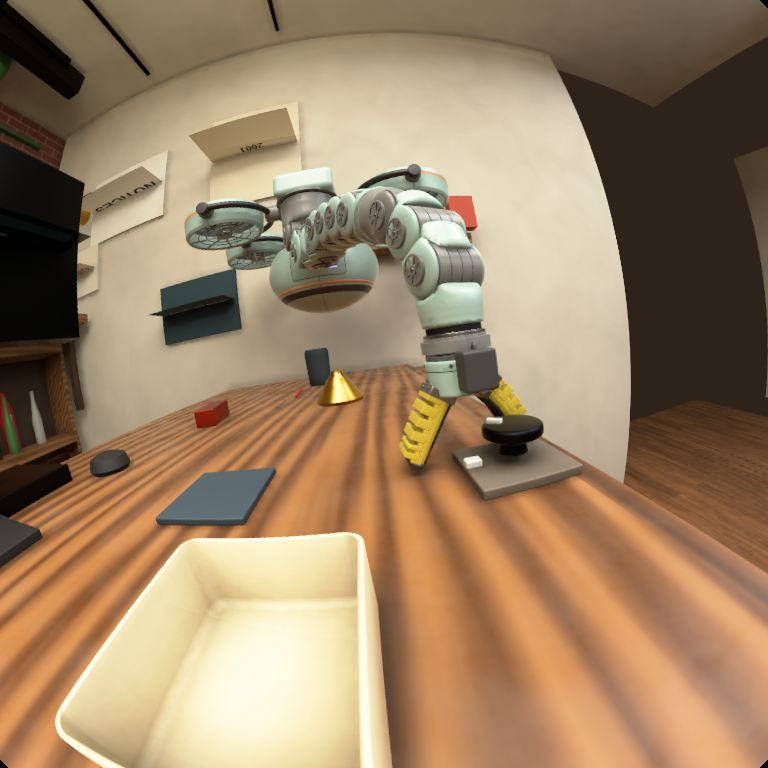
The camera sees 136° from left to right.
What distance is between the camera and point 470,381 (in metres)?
0.26

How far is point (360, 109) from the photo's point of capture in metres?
1.31

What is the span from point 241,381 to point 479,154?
1.72 m

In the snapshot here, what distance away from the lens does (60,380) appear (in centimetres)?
127.0

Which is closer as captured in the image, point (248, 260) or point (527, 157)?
point (248, 260)

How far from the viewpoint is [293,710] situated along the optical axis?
0.08m

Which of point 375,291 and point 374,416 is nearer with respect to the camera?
point 374,416

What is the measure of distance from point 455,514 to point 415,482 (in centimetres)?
7.1

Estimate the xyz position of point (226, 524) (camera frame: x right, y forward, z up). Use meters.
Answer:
(-0.137, 0.240, -0.122)

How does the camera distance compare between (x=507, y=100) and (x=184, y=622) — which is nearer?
(x=184, y=622)

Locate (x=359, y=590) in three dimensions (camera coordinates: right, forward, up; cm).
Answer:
(-0.9, 10.2, -7.6)

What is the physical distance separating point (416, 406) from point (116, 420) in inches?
77.51

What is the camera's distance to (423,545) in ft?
0.65

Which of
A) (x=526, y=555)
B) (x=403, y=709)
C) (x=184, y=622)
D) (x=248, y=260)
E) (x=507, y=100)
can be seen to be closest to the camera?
(x=403, y=709)

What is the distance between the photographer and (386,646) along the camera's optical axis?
0.12 metres

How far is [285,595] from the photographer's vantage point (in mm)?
145

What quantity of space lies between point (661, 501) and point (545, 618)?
86.95 inches

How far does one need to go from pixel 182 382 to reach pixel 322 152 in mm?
1381

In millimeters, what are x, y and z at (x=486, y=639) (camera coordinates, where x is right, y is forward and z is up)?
(47, 112, -118)

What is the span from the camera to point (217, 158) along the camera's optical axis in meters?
1.25

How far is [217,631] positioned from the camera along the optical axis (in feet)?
0.40

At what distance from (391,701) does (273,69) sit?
2417mm

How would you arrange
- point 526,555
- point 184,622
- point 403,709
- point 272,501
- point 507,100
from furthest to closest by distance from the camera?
1. point 507,100
2. point 272,501
3. point 526,555
4. point 184,622
5. point 403,709
